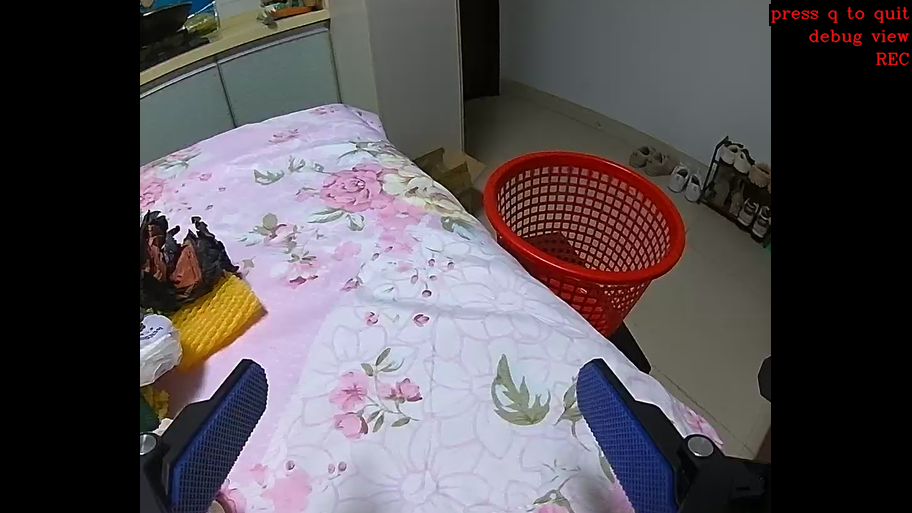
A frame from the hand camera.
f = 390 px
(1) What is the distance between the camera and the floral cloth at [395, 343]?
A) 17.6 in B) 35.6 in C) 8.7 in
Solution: C)
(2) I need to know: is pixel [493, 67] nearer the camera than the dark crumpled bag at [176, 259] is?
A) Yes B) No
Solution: B)
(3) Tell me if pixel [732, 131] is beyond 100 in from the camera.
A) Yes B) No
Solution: B)
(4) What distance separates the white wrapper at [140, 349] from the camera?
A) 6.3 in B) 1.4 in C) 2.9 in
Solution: A)
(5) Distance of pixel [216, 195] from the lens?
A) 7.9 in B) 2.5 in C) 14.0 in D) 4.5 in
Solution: C)
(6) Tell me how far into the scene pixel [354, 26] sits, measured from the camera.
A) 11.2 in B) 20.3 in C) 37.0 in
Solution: C)
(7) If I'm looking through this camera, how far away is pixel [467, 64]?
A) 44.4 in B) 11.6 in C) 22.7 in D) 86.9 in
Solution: D)
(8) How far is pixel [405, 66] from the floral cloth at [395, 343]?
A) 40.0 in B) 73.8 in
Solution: A)
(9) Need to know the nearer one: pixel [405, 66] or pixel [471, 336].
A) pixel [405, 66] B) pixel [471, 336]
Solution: B)
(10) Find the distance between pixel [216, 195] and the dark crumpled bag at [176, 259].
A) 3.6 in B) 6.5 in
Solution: B)
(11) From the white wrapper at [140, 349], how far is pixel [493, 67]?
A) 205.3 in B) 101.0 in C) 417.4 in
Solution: B)
